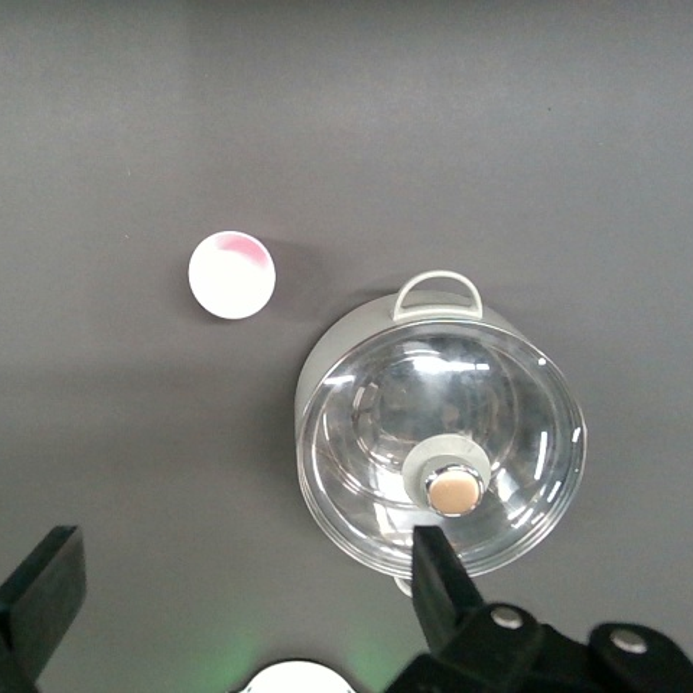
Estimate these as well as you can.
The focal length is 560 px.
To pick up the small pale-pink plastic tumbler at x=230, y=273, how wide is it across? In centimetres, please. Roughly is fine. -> 8
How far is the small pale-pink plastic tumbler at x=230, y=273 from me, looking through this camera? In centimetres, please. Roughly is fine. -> 55
